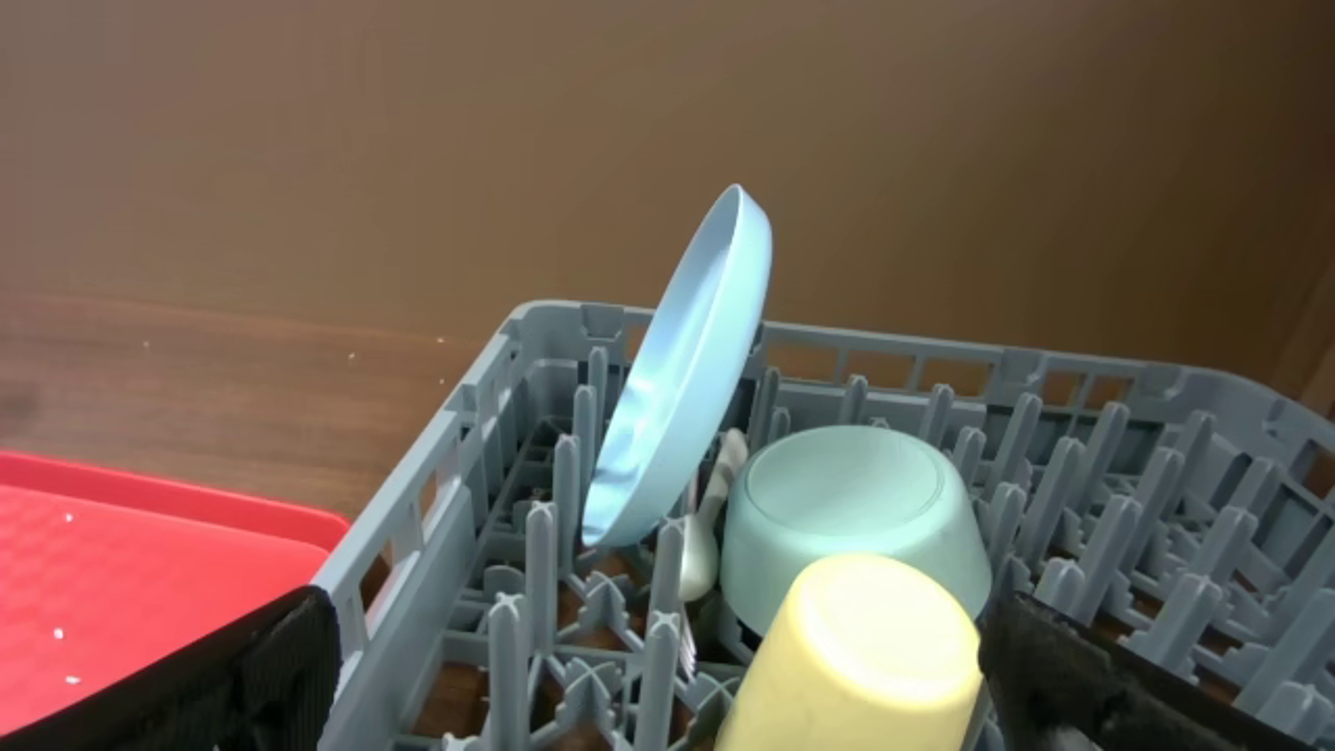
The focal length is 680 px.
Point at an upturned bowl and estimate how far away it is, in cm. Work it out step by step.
Position in the image: (856, 520)
Opposite edges: (723, 536), (974, 516)
Apparent span = sqrt((974 - 723)^2 + (536 - 516)^2) = 252 px
Physical span ≈ 10.2 cm
Depth = focal length * physical span / apparent span = 680 * 10.2 / 252 = 27.5 cm
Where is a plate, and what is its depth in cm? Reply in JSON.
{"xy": [689, 376], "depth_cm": 24.2}
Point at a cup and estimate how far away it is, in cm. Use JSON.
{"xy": [866, 658], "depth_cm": 18.2}
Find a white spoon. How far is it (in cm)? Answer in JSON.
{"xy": [699, 553], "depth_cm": 30.3}
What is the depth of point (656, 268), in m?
0.588
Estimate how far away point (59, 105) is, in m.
0.571
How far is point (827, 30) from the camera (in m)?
0.500
